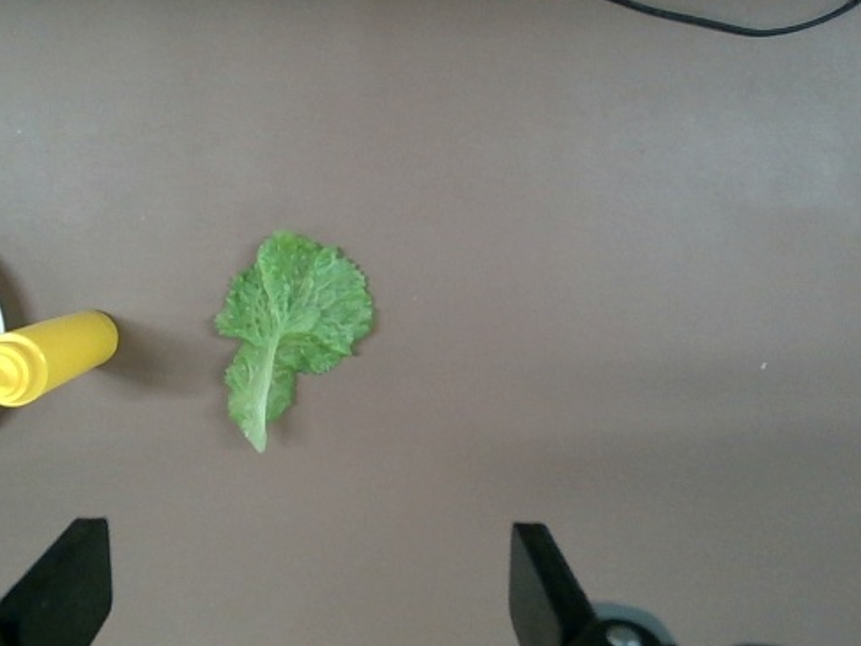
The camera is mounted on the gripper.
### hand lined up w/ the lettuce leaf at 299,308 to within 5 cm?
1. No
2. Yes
2. Yes

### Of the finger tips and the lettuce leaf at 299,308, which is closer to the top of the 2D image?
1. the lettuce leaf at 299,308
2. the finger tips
1. the lettuce leaf at 299,308

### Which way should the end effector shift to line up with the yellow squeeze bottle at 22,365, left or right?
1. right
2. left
2. left

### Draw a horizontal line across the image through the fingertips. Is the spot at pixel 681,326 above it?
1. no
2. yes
2. yes

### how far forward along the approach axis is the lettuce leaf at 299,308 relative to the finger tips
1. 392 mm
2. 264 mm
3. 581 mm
1. 392 mm

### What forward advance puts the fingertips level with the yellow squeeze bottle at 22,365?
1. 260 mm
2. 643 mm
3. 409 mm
1. 260 mm

